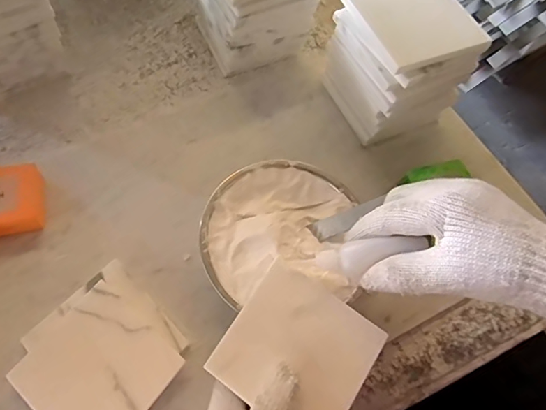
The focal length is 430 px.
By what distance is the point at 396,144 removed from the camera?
0.493m

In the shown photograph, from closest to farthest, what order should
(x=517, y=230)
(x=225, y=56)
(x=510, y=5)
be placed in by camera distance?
(x=517, y=230), (x=225, y=56), (x=510, y=5)

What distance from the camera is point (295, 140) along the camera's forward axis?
47.8 centimetres

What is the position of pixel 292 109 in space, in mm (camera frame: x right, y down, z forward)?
(21, -110, 491)

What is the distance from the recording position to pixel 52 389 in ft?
1.106

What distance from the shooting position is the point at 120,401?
1.120 ft

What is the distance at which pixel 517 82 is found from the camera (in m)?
1.710

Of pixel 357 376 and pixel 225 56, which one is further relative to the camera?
pixel 225 56

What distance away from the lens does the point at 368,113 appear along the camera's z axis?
1.480 ft

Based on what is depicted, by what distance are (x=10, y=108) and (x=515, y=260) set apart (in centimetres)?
49.7

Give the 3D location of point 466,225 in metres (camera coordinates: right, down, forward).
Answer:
(0.122, 0.012, 0.295)

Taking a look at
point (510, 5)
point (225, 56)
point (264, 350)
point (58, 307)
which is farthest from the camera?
point (510, 5)

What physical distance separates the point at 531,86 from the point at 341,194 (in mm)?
1667

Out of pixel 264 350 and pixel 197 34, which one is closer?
pixel 264 350

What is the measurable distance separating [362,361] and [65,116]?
0.387 metres

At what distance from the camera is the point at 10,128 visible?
0.449m

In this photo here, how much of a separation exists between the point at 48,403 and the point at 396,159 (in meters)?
0.397

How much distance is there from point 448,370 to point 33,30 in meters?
0.514

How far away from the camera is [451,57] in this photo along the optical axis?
15.49 inches

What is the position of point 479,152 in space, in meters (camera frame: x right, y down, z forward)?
(0.225, -0.060, 0.505)

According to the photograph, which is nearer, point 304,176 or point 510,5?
point 304,176

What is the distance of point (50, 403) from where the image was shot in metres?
0.334

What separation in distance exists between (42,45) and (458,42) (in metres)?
0.413
